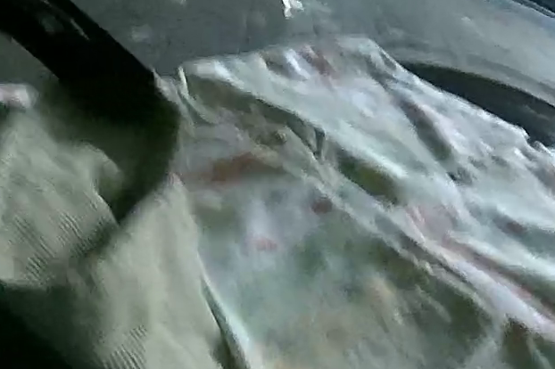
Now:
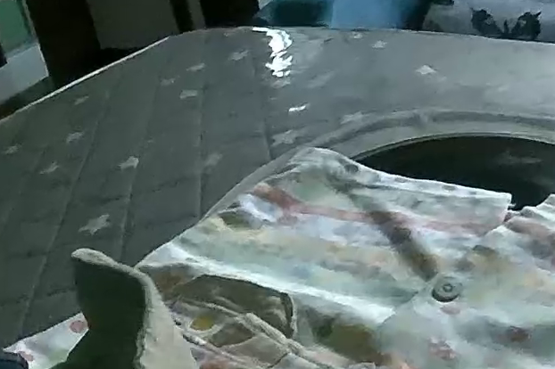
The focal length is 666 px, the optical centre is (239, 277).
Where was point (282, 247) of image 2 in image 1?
[315, 100]
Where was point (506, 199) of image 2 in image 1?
[521, 133]
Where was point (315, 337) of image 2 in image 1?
[339, 168]
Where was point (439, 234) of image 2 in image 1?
[459, 136]
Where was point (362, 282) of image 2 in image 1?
[384, 147]
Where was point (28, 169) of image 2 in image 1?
out of view
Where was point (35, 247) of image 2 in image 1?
hidden
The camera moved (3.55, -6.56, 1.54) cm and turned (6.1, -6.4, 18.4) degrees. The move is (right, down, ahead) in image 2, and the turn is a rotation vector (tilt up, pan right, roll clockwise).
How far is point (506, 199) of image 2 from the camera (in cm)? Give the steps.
In image 1: (521, 133)
Lens distortion: too large to triangulate
Depth ≈ 36.9 cm
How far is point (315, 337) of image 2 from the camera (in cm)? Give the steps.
In image 1: (339, 168)
Lens distortion: small
Corrected for the turn = (339, 168) rotated by (-6.1, 6.4, -18.4) degrees = (385, 199)
Parallax in y = 199 − 337 = -138 px
Pixels from centre = 199 − 277 = -78 px
Depth = (focal length × move down − pixels from centre × move ahead) / parallax = (666 × (-6.56) − (-78) × 1.54) / (-138) = (-4368.96 − (-120.12)) / (-138) = -4248.84 / (-138) = 30.8 cm
